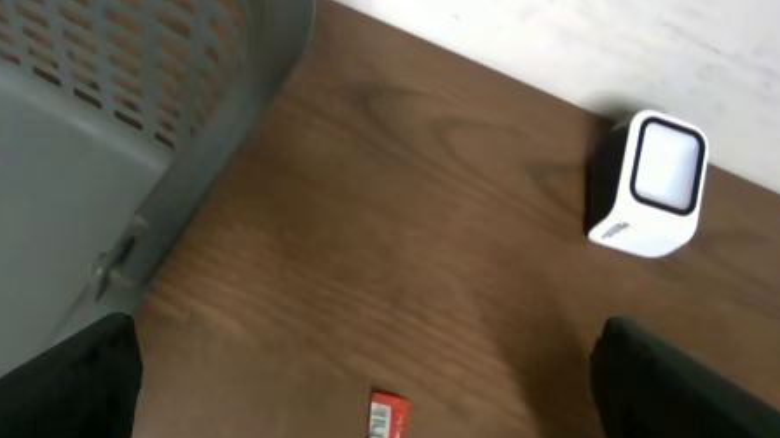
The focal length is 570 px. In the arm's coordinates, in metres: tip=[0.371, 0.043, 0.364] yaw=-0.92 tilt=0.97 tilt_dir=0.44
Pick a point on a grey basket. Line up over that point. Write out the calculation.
Grey basket: pixel (56, 4)
Going straight down, the gripper lands at: (213, 418)
Offset right in the picture ≈ -0.142 m
Offset up in the picture ≈ 0.245 m
Picture right, in the arm's axes = (cos(yaw), sin(yaw)) = (cos(-0.92), sin(-0.92)) = (0.606, -0.796)
Picture up, in the arm's axes = (-sin(yaw), cos(yaw)) = (0.796, 0.606)
Move = offset right × picture right + offset up × picture up = -0.142 × (0.606, -0.796) + 0.245 × (0.796, 0.606) = (0.109, 0.262) m
New position = tip + move = (0.371, 0.043) + (0.109, 0.262) = (0.480, 0.305) m
Length of the move = √(0.109² + 0.262²) = 0.284 m
Lined up before moving (within 0.02 m)? 0.284 ≥ 0.02, so no
